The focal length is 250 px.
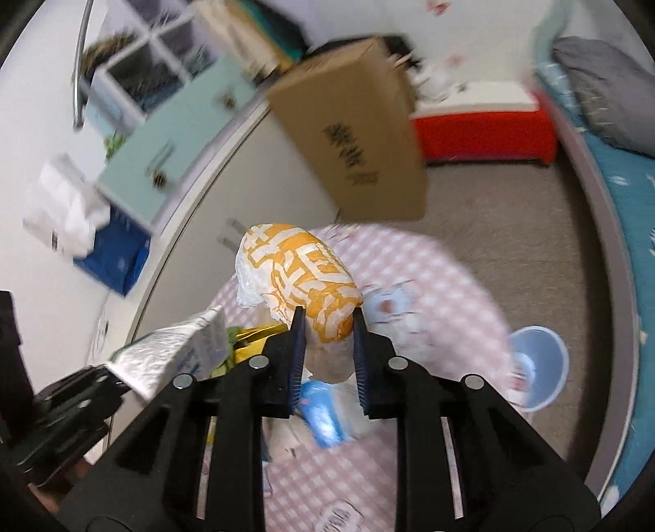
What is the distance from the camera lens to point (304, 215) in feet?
3.73

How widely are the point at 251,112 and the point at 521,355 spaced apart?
4.575 feet

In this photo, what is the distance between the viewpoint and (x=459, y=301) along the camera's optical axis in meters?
0.27

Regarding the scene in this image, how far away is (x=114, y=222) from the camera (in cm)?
56.3

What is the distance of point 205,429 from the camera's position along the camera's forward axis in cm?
5.8

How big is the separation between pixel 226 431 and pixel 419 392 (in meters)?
0.06

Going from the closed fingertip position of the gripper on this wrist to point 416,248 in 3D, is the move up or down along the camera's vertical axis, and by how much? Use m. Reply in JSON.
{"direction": "up", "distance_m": 0.044}

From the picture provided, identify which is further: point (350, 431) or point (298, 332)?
point (350, 431)

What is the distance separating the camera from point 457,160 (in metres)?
1.27

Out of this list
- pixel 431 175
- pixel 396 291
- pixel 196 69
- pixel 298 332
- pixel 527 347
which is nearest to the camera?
pixel 298 332

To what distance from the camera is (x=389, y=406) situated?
2.52 inches

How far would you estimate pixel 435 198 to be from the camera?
3.972ft

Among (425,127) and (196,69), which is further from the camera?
(425,127)

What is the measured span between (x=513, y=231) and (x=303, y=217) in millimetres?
974

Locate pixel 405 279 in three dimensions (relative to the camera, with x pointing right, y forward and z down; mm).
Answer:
(101, 318, 33)

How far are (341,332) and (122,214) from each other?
817mm

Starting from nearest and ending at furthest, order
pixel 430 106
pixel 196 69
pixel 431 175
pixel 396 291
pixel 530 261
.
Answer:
pixel 396 291 < pixel 196 69 < pixel 530 261 < pixel 430 106 < pixel 431 175

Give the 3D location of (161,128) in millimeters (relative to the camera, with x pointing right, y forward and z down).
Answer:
(-538, 616, -407)

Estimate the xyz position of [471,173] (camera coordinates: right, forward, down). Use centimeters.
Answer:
(78.3, 118.0, -43.9)

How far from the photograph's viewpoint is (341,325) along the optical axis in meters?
0.12

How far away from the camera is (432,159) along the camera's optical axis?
1224 millimetres

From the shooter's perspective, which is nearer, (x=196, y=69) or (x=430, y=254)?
(x=430, y=254)

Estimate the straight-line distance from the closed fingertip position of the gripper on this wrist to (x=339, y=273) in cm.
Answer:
2.7

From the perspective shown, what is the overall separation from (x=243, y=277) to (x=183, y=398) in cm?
11.5

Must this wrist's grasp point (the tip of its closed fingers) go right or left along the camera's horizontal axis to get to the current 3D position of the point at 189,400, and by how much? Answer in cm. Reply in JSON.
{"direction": "left", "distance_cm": 4.2}

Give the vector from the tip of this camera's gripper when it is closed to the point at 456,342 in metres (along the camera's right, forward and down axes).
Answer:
(0.143, 0.116, 0.063)

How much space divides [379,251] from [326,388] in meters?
0.20
